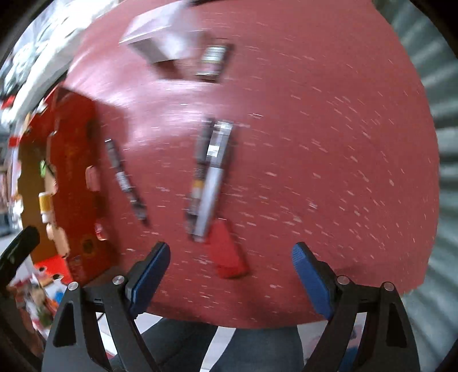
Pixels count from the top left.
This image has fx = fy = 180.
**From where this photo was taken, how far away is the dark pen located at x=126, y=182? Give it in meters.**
0.220

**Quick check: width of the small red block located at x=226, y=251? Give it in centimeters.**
4.2

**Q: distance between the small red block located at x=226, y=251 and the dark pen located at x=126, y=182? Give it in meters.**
0.169

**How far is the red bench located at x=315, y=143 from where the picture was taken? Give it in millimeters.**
197

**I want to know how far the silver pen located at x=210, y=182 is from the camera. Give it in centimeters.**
20.2

